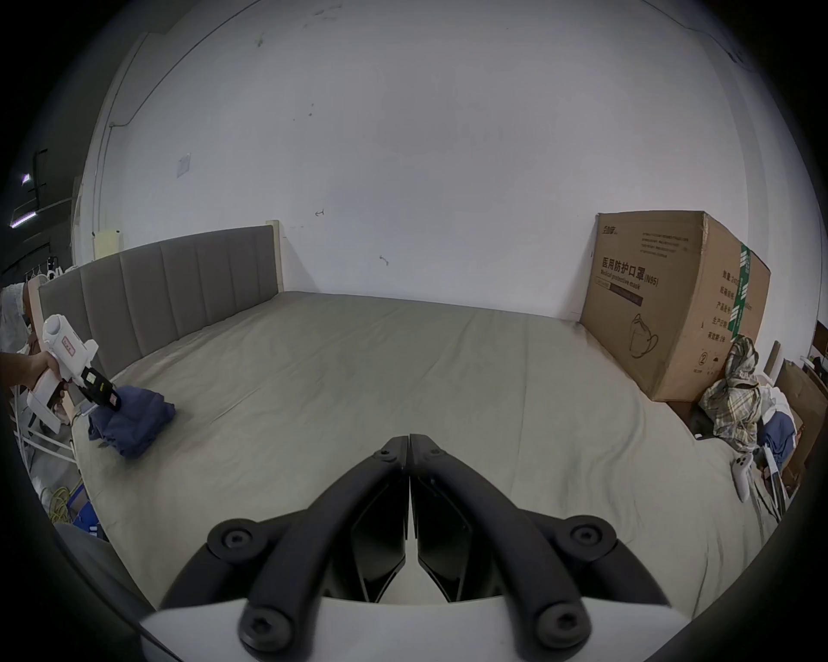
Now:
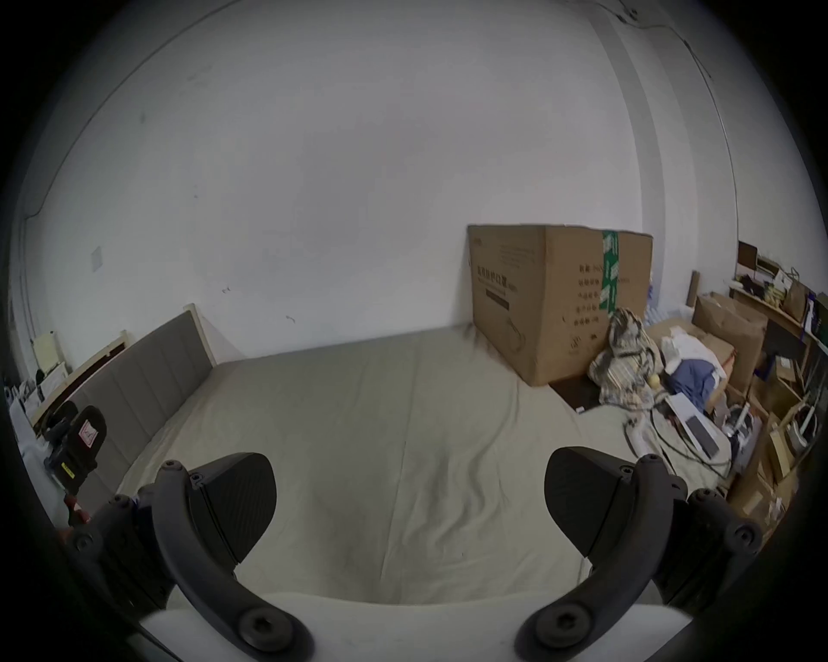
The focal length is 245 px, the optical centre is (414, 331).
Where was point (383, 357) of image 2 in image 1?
[484, 325]
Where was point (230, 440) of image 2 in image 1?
[273, 362]
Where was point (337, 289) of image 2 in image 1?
[447, 241]
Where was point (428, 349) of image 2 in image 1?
[537, 332]
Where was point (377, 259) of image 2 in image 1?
[500, 220]
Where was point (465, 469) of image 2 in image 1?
[598, 474]
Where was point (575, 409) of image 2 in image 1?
[693, 434]
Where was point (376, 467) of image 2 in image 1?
[480, 447]
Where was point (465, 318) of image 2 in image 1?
[574, 315]
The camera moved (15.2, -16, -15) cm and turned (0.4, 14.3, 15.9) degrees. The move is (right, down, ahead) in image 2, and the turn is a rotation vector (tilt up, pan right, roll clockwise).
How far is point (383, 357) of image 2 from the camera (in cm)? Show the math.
Same point in image 1: (484, 325)
Lens distortion: small
Corrected for the turn = (484, 325) rotated by (-0.4, -14.3, -15.9) degrees = (418, 317)
Shift in y = 317 - 357 = -40 px
Pixels from centre = 317 - 331 = -14 px
Depth = (focal length * move down - pixels from centre * move ahead) / shift = (245 * (-16) - (-14) * (-15)) / (-40) = (-3920 - 210) / (-40) = -4130 / (-40) = 103.2 cm
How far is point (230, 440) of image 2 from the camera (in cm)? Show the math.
Same point in image 1: (273, 362)
Lens distortion: too large to triangulate
Depth by eye ≈ 59.5 cm
